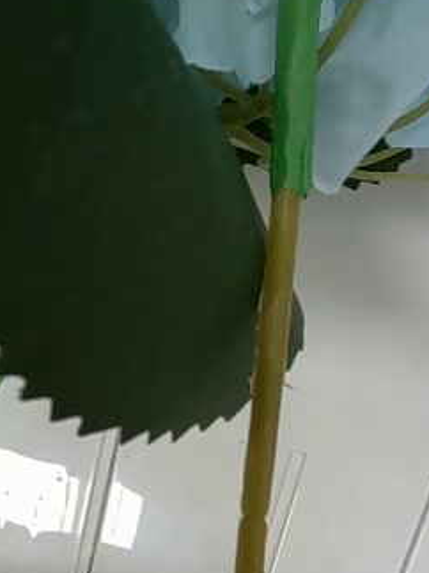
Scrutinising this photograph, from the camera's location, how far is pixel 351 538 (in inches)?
9.18

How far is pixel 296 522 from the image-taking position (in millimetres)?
229

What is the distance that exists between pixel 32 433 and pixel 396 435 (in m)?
0.116

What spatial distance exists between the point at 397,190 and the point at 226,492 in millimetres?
107

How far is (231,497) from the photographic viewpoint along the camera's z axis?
0.733 ft

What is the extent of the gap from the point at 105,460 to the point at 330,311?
0.276ft

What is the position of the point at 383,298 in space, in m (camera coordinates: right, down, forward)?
(0.051, 0.004, 0.215)

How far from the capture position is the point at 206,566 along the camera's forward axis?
22.8 centimetres

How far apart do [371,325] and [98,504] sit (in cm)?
10.3

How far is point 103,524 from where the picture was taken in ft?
0.723

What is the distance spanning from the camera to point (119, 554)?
223 millimetres

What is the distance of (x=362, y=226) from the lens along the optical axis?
209 mm

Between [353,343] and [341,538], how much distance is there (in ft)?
0.229

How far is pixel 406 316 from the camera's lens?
21.7 cm

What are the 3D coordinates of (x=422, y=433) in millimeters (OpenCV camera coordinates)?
(67, 48, 227)

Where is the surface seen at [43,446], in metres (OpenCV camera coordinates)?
(-0.054, 0.050, 0.212)

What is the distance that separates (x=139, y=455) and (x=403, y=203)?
0.110 meters

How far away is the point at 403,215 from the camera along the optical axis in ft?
0.688
